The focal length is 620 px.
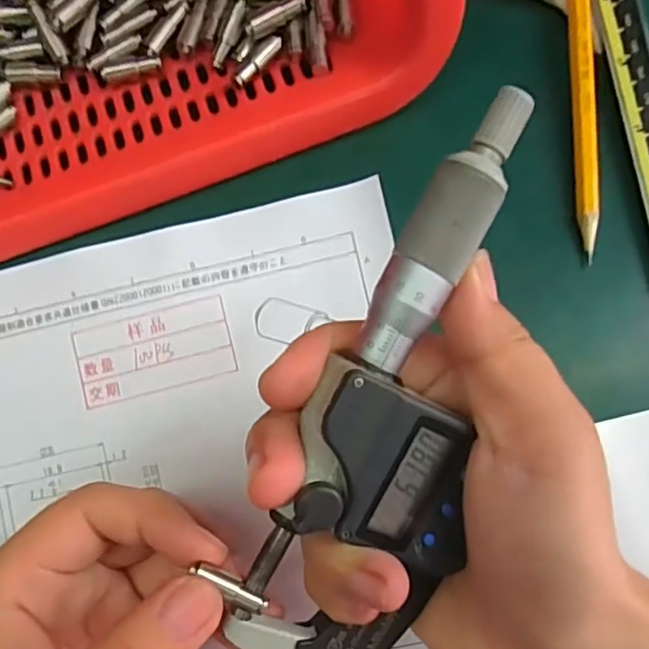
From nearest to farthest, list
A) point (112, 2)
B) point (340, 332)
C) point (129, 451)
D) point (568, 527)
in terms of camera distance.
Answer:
point (568, 527), point (340, 332), point (129, 451), point (112, 2)

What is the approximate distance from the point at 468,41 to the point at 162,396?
18.1 centimetres

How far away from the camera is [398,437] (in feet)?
0.494

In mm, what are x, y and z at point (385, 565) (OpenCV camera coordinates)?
(15, 61, 148)

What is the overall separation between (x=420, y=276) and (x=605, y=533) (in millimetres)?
75

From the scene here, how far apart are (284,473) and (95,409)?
12.1 cm

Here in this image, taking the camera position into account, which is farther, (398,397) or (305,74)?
(305,74)

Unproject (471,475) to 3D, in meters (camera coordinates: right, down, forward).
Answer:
(0.037, 0.038, 0.151)

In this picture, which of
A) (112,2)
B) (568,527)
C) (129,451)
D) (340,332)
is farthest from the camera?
(112,2)

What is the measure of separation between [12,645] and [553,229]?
23.0cm

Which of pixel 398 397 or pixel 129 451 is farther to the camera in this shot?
pixel 129 451

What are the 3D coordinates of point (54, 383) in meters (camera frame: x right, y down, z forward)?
(-0.106, 0.025, 0.244)

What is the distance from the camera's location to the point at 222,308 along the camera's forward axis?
0.811 ft

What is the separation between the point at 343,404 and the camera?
14.7cm

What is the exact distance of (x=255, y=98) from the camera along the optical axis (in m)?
0.252

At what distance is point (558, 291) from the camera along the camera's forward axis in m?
0.247

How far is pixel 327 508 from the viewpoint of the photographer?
149mm

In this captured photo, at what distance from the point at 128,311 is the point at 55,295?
1.16 inches

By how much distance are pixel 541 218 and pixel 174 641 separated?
200 mm

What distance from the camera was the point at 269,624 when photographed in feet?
0.537

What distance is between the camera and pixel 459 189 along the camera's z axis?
0.501ft

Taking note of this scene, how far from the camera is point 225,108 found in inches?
9.90
